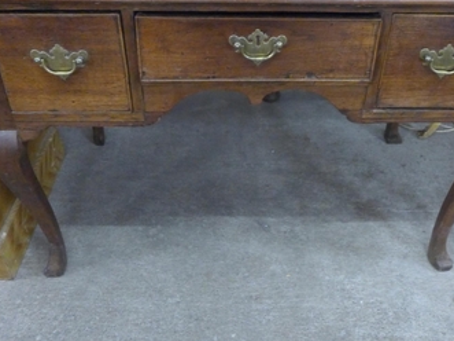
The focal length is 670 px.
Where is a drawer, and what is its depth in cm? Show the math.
Position in the image: (255, 48)
Opposite edges: (140, 48), (376, 46)
Span in pixels = sqrt((376 - 140)^2 + (48 - 46)^2) = 236 px
True span: about 41.2 cm
Distance = focal length * true span / span in pixels = 670 * 41.2 / 236 = 117.0 cm
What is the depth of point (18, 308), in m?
1.454
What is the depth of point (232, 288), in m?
1.511
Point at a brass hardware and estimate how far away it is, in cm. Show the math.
Position in the image: (258, 46)
Opposite edges: (229, 43), (284, 46)
Span in pixels = sqrt((284 - 229)^2 + (46 - 43)^2) = 55 px
True span: about 9.5 cm
Distance = focal length * true span / span in pixels = 670 * 9.5 / 55 = 115.7 cm
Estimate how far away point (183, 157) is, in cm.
190.6
